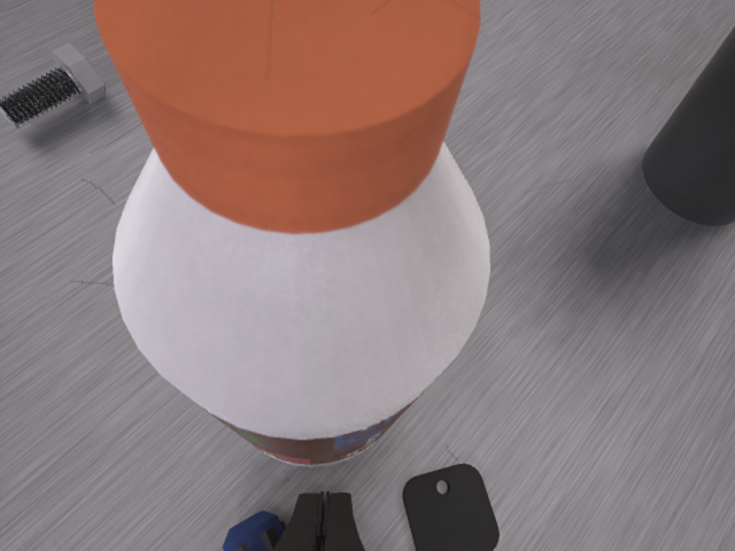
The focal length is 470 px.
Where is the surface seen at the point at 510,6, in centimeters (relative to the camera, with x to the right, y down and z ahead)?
(7.3, -13.8, 24.3)

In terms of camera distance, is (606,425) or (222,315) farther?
(606,425)

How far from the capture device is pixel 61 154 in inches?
7.18

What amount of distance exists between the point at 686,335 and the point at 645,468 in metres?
0.05

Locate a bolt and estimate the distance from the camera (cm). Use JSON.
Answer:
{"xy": [54, 87], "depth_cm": 18.0}

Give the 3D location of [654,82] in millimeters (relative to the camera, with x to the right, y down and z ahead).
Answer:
(138, -93, 228)

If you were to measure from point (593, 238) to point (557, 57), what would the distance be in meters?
0.10

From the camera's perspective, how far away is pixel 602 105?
218mm

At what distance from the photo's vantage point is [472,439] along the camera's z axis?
151mm

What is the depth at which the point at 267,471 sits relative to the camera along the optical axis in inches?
5.57

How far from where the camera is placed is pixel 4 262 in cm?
16.2

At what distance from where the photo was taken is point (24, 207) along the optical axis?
17.1 cm

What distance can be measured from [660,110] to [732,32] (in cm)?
6.6

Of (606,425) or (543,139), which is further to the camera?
(543,139)

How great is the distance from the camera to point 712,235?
19.2 centimetres

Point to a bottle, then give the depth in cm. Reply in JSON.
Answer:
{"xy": [298, 162], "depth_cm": 3.4}

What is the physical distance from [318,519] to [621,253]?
5.79 inches

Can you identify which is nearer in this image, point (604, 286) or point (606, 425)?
point (606, 425)

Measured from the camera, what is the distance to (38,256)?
164 millimetres
